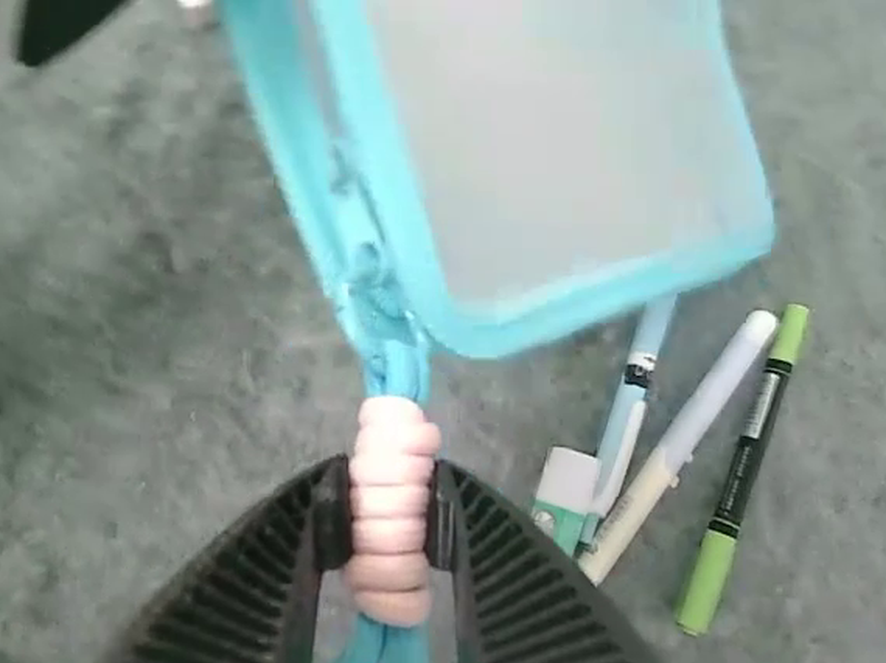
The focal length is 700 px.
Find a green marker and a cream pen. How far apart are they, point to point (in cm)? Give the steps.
Green marker: at (736, 474), depth ≈ 27.9 cm
Cream pen: at (681, 440), depth ≈ 27.7 cm
Offset across the image ≈ 2.6 cm
Depth offset = 27.9 − 27.7 = 0.2 cm
Straight-line distance = √(offset across the image² + depth offset²) = √(2.6² + 0.2²) = 2.6 cm
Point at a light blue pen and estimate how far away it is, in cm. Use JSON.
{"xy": [636, 388], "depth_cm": 27.6}
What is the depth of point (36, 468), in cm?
24.9
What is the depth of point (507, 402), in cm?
27.4
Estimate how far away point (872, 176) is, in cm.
30.1
